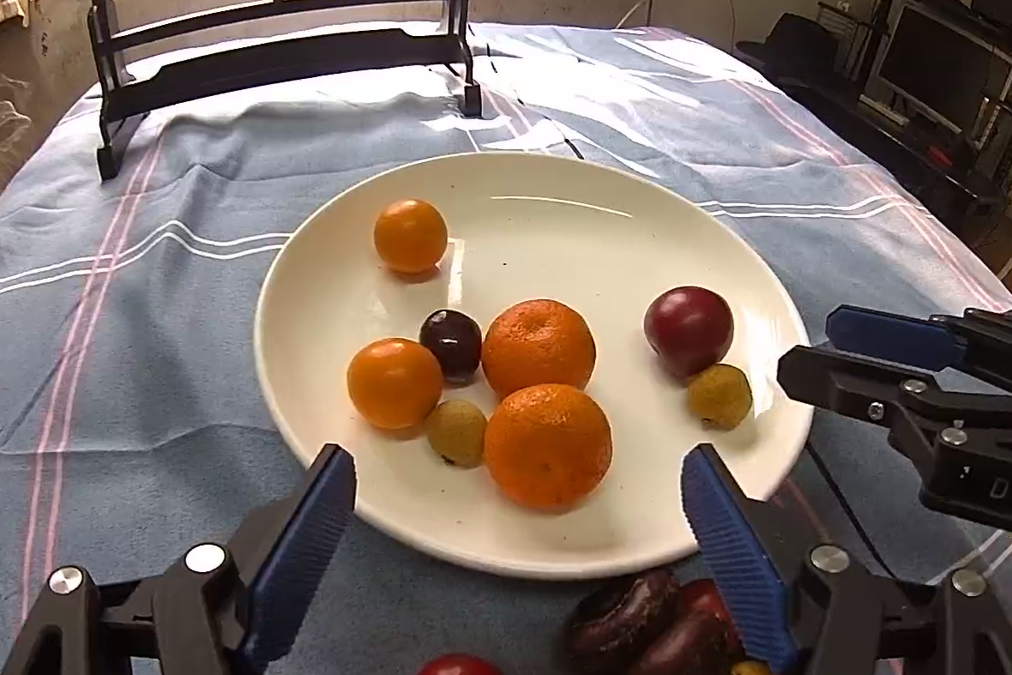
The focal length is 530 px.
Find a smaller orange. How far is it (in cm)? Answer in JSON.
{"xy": [392, 376], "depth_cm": 18.7}
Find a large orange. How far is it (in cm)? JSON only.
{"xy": [549, 445], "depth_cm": 16.6}
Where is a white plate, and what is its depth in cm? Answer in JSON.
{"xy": [587, 236], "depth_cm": 30.9}
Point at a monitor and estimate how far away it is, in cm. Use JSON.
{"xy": [944, 89], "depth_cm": 101.8}
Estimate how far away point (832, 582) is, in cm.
6.4
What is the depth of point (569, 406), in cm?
17.2
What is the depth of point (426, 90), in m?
0.492
